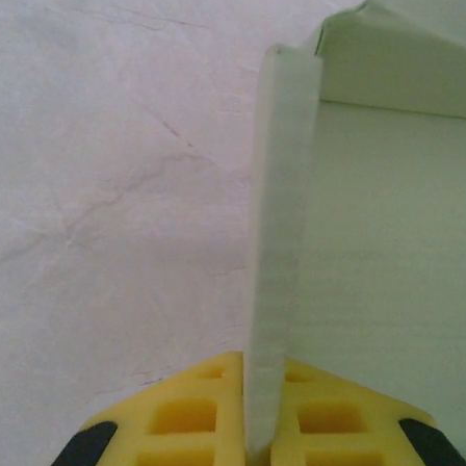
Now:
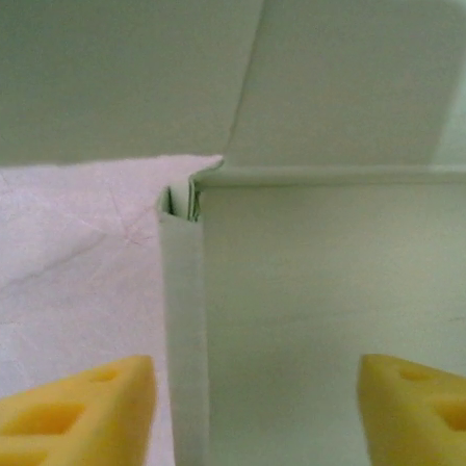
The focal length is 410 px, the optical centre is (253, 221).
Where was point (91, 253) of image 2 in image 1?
[25, 257]
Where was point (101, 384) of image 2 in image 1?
on the gripper
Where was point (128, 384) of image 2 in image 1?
on the gripper
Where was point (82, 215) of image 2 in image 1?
[15, 213]
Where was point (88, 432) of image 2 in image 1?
on the gripper
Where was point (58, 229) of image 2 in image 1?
out of view
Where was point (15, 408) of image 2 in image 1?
on the gripper
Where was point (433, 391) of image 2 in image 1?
on the gripper
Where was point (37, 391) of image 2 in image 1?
on the gripper
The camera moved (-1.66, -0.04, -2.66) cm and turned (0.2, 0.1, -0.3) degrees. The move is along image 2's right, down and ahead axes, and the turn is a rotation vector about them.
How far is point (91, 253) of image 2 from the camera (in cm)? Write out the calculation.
In image 1: (25, 257)
Lens distortion: small
Without the rotation = (25, 257) rotated by (-0.2, -0.1, 0.3) degrees = (24, 257)
Parallax in x = 24 - 91 = -67 px
Pixels from centre = 24 - 253 = -229 px
Depth = (focal length · move right - pixels from centre · move ahead) / parallax = (410 · (-1.66) - (-229) · (-2.66)) / (-67) = (-680.6 - 609.14) / (-67) = -1289.74 / (-67) = 19.2 cm
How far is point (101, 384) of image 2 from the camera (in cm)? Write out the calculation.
In image 1: it moves with the camera, so can't triangulate
Estimated depth ≈ 7.5 cm
